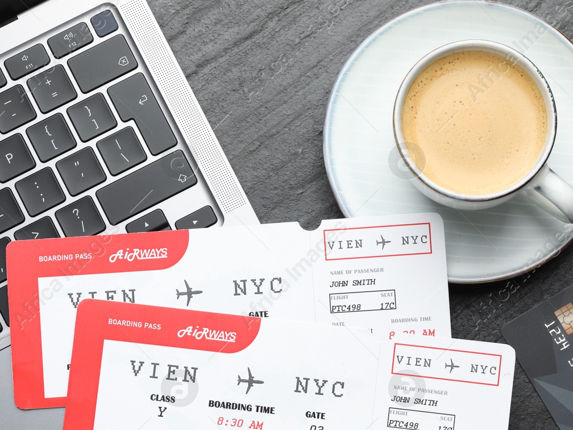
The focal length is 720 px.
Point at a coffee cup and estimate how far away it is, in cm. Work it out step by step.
Position in the image: (481, 130)
Endpoints: (416, 64), (571, 221)
Apparent size = √((571 - 416)² + (221 - 64)²) = 221 px
True size ≈ 8.5 cm
Distance from the camera = focal length · true size / apparent size = 720 · 8.5 / 221 = 27.7 cm
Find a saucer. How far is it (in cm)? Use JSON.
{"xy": [389, 176], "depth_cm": 29.3}
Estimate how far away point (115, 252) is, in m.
0.287
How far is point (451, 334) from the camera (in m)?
0.298
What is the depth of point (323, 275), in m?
0.293
